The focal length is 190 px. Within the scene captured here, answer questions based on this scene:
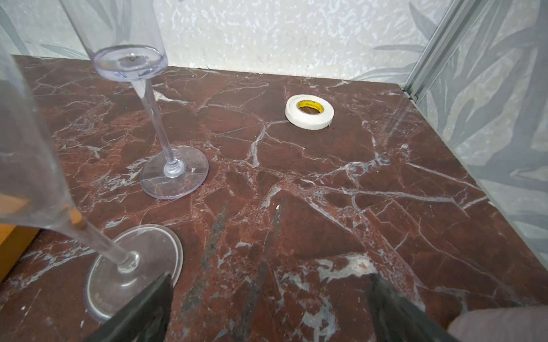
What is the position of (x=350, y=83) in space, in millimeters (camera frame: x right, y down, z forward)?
(162, -162, 375)

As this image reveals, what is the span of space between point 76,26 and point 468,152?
1.621ft

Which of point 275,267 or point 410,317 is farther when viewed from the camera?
point 275,267

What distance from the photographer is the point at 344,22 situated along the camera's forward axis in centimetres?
35.5

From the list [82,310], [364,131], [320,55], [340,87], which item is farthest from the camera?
[320,55]

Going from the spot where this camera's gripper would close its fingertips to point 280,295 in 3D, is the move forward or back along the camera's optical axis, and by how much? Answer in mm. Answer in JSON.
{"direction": "forward", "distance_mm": 55}

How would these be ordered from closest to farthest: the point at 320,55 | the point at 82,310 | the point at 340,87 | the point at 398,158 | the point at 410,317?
the point at 410,317, the point at 82,310, the point at 398,158, the point at 340,87, the point at 320,55

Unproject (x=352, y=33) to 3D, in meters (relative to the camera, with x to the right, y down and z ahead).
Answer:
(0.162, -0.247, 0.367)

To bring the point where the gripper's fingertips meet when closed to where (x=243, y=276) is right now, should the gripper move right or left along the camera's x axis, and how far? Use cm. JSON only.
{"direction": "left", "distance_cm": 2.1}

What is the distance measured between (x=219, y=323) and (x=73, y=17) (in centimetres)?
19.5

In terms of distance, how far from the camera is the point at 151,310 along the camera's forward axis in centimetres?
7.8

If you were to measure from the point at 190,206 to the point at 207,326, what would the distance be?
96mm

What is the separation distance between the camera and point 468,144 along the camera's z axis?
1.060ft

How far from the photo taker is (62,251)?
15.9cm

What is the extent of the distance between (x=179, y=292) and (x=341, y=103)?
327 mm

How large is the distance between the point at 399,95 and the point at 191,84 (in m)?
0.38

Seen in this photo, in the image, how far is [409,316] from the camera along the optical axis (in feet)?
0.22

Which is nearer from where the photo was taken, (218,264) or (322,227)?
(218,264)

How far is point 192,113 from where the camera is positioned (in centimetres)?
28.5

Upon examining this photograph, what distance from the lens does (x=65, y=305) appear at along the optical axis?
0.452ft

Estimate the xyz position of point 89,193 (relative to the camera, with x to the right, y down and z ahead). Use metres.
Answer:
(-0.179, 0.020, 0.193)

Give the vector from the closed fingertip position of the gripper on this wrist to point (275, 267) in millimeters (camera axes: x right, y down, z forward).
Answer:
(6, 25, 67)

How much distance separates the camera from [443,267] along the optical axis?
0.564 ft

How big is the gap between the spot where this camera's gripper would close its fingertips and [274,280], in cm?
6.9

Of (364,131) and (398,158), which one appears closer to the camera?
(398,158)

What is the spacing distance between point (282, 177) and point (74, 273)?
195mm

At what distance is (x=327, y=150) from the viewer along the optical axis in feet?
0.83
